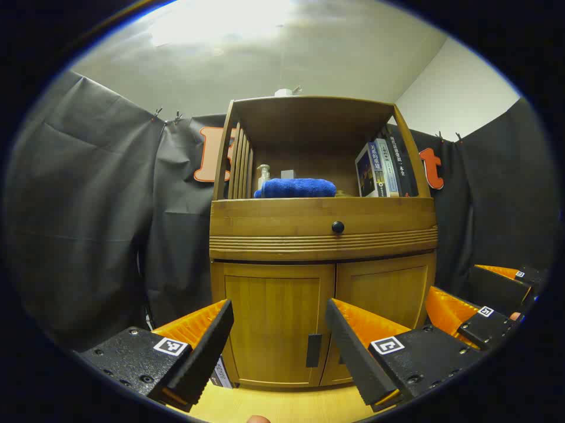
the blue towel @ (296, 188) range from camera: 416 millimetres
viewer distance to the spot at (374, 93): 1617 millimetres
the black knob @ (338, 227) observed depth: 351 millimetres
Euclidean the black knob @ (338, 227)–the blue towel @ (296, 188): 136 millimetres
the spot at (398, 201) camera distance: 369 millimetres
